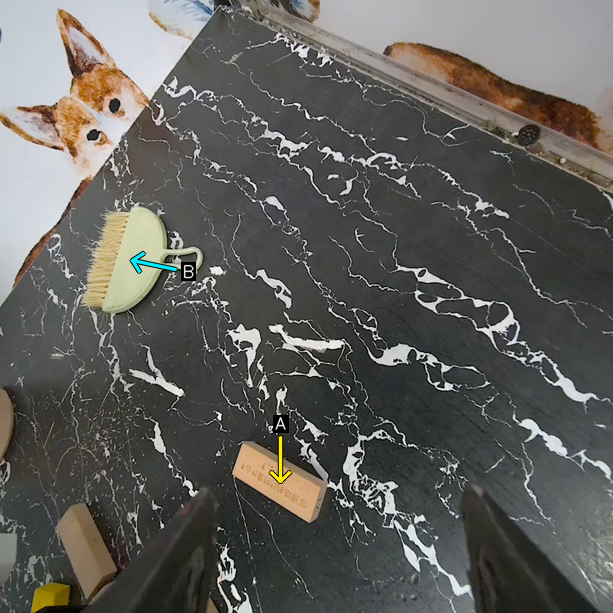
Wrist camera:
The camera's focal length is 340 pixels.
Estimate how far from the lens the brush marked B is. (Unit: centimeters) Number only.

38.8

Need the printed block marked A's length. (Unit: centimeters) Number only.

7.8

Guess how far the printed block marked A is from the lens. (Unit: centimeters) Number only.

26.1

